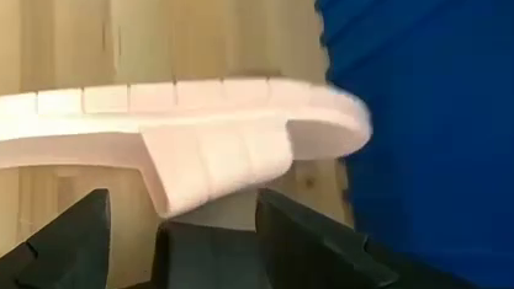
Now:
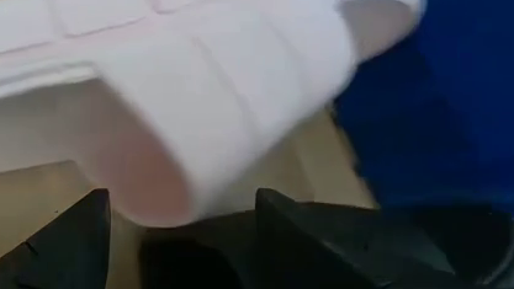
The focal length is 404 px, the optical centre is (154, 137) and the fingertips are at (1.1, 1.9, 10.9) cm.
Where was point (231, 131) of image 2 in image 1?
[195, 178]
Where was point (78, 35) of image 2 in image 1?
[138, 112]
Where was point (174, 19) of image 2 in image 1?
[185, 113]
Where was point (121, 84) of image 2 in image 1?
[150, 139]
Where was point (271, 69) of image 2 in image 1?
[229, 151]
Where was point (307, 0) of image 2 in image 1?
[265, 117]
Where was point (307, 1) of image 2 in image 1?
[265, 117]
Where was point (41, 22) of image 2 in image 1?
[123, 102]
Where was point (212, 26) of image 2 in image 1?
[204, 121]
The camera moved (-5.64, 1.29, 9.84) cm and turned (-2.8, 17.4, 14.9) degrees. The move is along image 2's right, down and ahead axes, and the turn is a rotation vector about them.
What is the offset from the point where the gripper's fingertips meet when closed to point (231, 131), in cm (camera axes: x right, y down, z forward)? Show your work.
Match in image 1: (195, 178)
Lens distortion: small
With the camera's turn undone = (195, 178) rotated by (2.8, -17.4, -14.9) degrees = (79, 163)
Parallax in x = 79 - 231 = -152 px
Pixels from centre = 79 - 154 = -75 px
Depth = (focal length × move right - pixels from centre × move ahead) / parallax = (404 × (-5.64) - (-75) × 9.84) / (-152) = (-2278.56 - (-738)) / (-152) = -1540.56 / (-152) = 10.1 cm
Right of the camera = (x - centre x) × depth / focal length = (231 - 154) × 10.1 / 404 = 1.9 cm
Down from the camera = (y - centre y) × depth / focal length = (131 - 137) × 10.1 / 404 = -0.1 cm
Offset = (right, down, depth) - fingertips = (1.9, -0.1, 10.1) - (1.1, 1.9, 10.9) = (0.8, -2.0, -0.8) cm
Between the fingers? no
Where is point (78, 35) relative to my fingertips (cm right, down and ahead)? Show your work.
Match in image 1: (138, 112)
Lens distortion: small
With the camera's turn undone = (138, 112) rotated by (2.8, -17.4, -14.9) degrees = (2, 112)
Parallax in y = 112 - 35 = 77 px
Pixels from centre = 112 - 137 = -25 px
Depth = (focal length × move down - pixels from centre × move ahead) / parallax = (404 × 1.29 - (-25) × 9.84) / 77 = (521.16 - (-246)) / 77 = 767.16 / 77 = 10.0 cm
Right of the camera = (x - centre x) × depth / focal length = (78 - 154) × 10.0 / 404 = -1.9 cm
Down from the camera = (y - centre y) × depth / focal length = (35 - 137) × 10.0 / 404 = -2.5 cm
Offset = (right, down, depth) - fingertips = (-1.9, -2.5, 10.0) - (1.1, 1.9, 10.9) = (-3.0, -4.4, -0.9) cm
Between the fingers? no
